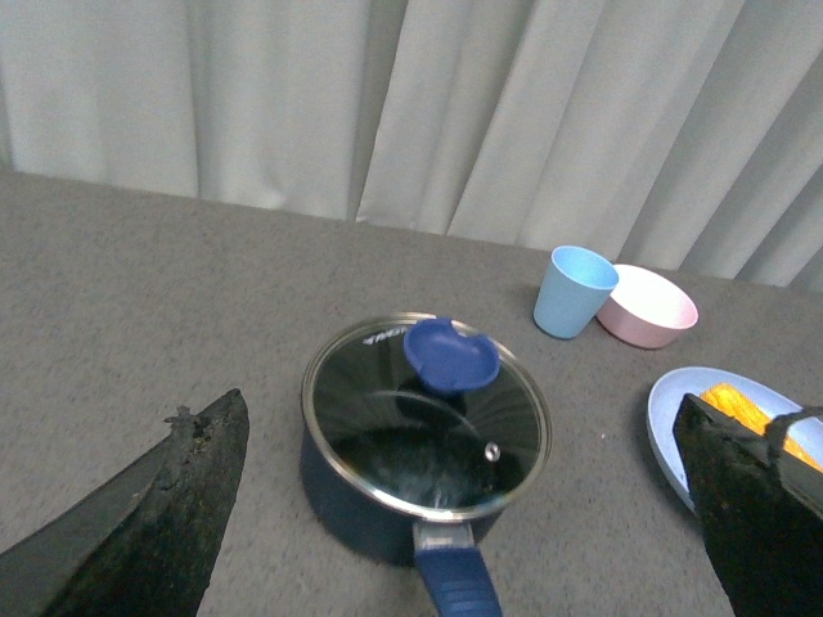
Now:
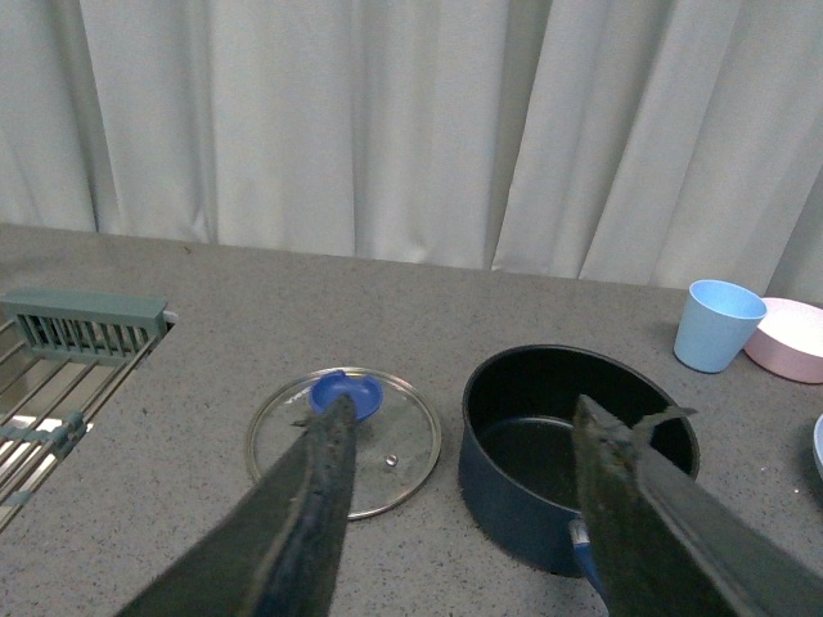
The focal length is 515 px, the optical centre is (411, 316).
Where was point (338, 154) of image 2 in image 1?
[171, 71]
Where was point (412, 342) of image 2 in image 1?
[258, 303]
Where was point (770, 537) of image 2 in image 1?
[605, 505]
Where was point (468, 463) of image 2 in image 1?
[309, 451]
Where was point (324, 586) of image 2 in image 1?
on the gripper
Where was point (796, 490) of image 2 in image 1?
[629, 455]
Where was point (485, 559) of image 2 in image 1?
[324, 558]
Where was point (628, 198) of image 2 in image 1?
[498, 154]
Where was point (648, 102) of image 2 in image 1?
[524, 51]
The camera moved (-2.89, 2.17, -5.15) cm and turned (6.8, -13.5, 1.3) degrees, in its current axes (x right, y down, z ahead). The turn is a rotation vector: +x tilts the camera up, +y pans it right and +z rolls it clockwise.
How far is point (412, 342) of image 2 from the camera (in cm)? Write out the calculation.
Match in image 1: (258, 303)
Lens distortion: small
Corrected for the turn = (258, 303) rotated by (-6.8, 13.5, -1.3) degrees = (384, 366)
Parallax in x = 384 − 412 = -28 px
Pixels from centre = 384 − 411 = -27 px
Depth = (focal length × move right − pixels from centre × move ahead) ÷ parallax = (515 × (-2.89) − (-27) × (-5.15)) ÷ (-28) = (-1488.35 − 139.05) ÷ (-28) = -1627.4 ÷ (-28) = 58.1 cm
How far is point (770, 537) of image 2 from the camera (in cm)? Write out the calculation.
Match in image 1: (605, 505)
Lens distortion: small
Corrected for the turn = (605, 505) rotated by (-6.8, 13.5, -1.3) degrees = (784, 603)
Parallax in y = 603 − 537 = 66 px
Pixels from centre = 603 − 316 = 287 px
Depth = (focal length × move down − pixels from centre × move ahead) ÷ parallax = (515 × 2.17 − 287 × (-5.15)) ÷ 66 = (1117.55 − (-1478.05)) ÷ 66 = 2595.6 ÷ 66 = 39.3 cm
